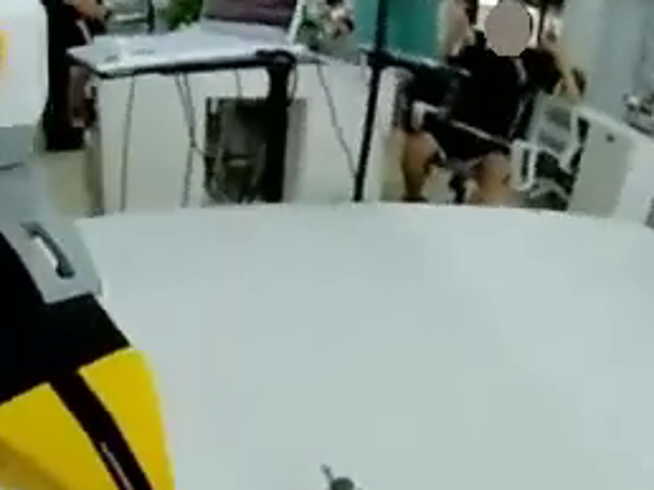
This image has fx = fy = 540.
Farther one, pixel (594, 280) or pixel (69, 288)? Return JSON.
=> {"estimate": "pixel (594, 280)"}
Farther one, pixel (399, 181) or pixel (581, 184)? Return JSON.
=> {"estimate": "pixel (581, 184)"}
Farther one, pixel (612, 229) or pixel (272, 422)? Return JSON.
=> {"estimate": "pixel (612, 229)"}
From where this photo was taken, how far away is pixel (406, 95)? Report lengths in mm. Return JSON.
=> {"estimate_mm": 2446}
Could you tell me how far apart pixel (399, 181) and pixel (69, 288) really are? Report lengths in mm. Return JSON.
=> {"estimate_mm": 2336}
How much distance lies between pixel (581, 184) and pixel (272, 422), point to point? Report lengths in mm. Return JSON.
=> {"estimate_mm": 3535}
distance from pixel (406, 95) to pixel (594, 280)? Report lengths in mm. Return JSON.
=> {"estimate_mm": 1956}
